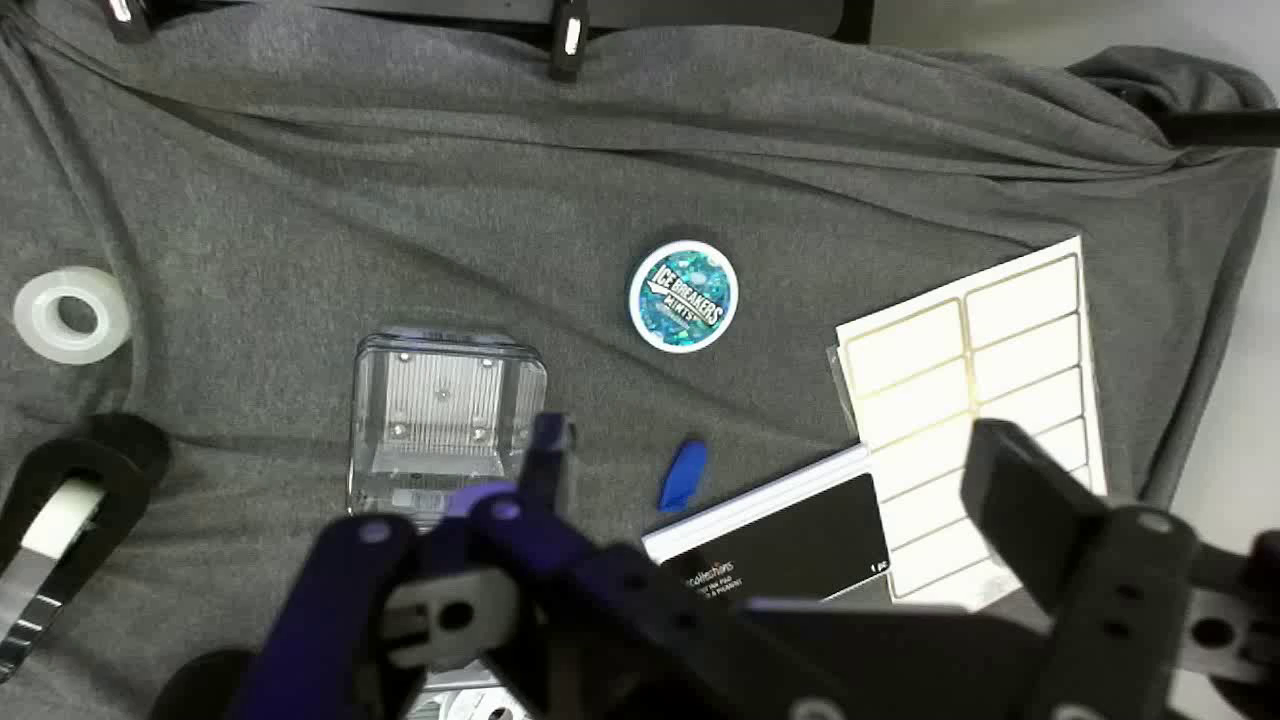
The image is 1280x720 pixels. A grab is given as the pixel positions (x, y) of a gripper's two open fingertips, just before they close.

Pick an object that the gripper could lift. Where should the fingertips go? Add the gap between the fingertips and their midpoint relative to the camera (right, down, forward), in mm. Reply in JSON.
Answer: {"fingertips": [[641, 347], [717, 240]], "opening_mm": 90, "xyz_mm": [27, -48, 507]}

